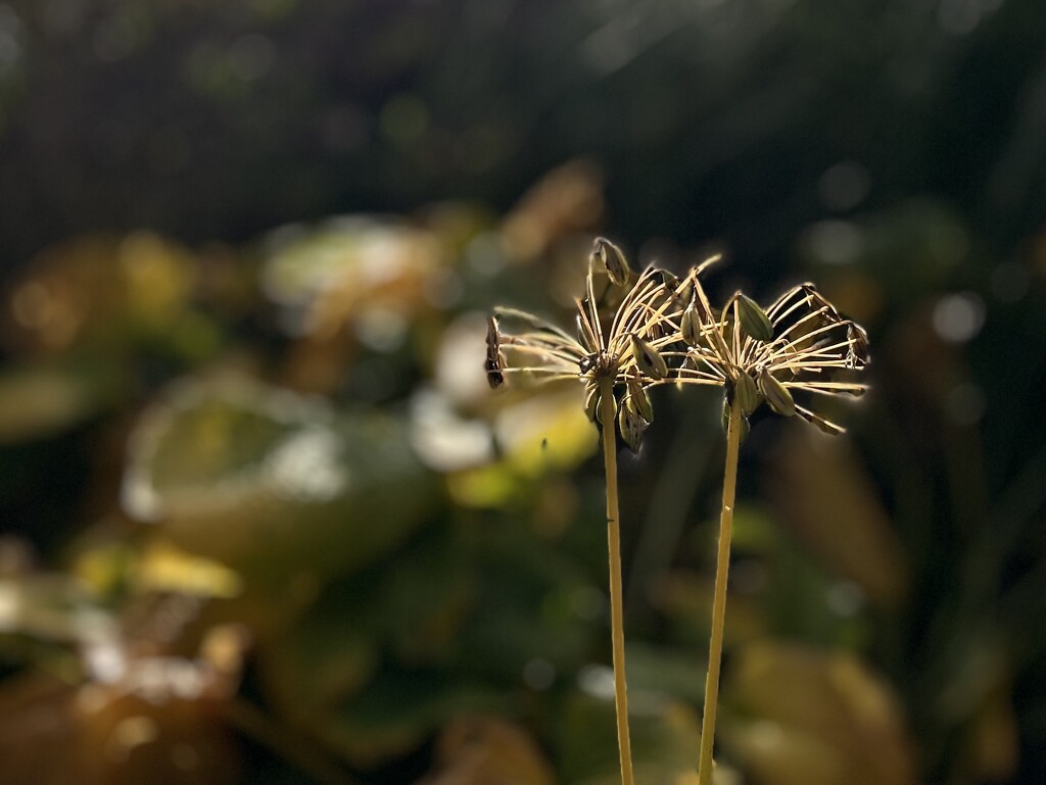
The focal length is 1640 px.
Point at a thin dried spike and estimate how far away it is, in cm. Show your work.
Pixel: (592, 310)
Edges: (589, 265), (599, 346)
Apparent size = √((599 − 589)² + (346 − 265)²) = 82 px
Real size ≈ 3.6 cm
Distance from the camera = focal length × real size / apparent size = 1640 × 3.6 / 82 = 72.0 cm
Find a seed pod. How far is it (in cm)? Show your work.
Pixel: (493, 355)
Edges: (491, 315), (495, 389)
Apparent size = √((495 − 491)² + (389 − 315)²) = 74 px
Real size ≈ 3.2 cm
Distance from the camera = focal length × real size / apparent size = 1640 × 3.2 / 74 = 70.9 cm
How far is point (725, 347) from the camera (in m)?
0.709
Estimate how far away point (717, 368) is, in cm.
71.7
